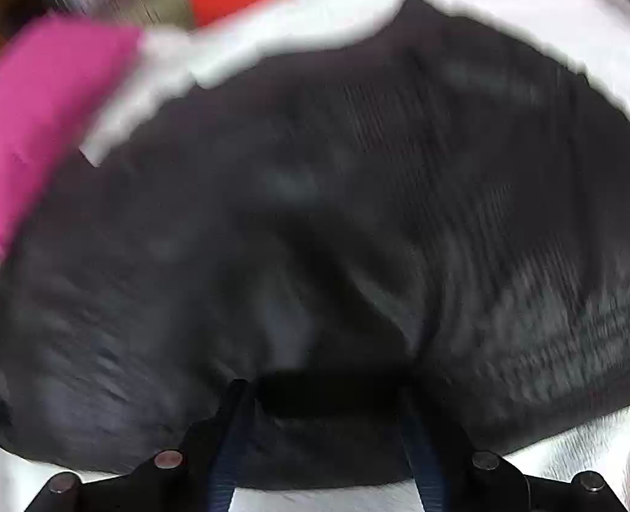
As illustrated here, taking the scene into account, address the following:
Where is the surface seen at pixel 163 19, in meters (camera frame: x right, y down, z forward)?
(-0.382, -0.607, 0.745)

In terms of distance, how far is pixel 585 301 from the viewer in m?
0.106

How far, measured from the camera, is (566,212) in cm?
12.4

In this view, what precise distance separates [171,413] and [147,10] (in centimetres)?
97.1

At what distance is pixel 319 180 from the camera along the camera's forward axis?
16.0 cm

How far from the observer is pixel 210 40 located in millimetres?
412

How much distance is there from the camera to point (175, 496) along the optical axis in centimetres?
6.3

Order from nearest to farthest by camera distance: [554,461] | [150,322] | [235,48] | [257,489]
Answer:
[554,461]
[257,489]
[150,322]
[235,48]

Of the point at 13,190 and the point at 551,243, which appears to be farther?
the point at 13,190

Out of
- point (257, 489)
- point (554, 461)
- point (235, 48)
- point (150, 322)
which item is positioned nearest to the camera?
point (554, 461)

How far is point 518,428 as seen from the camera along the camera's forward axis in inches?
4.11

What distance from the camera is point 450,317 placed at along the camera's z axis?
120mm

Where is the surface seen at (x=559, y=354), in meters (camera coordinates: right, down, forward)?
(0.084, 0.032, 0.105)

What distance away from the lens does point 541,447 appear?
0.104 metres

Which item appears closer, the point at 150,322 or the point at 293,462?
the point at 293,462

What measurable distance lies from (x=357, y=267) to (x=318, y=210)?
0.032m

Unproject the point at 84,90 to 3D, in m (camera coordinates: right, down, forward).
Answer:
(-0.296, -0.219, 0.378)

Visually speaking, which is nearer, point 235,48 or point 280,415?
point 280,415

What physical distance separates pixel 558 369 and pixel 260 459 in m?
0.113

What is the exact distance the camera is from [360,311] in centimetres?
12.8

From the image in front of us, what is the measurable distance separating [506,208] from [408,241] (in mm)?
43

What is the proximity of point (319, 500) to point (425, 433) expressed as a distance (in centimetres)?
6.3

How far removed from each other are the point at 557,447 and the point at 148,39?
706mm
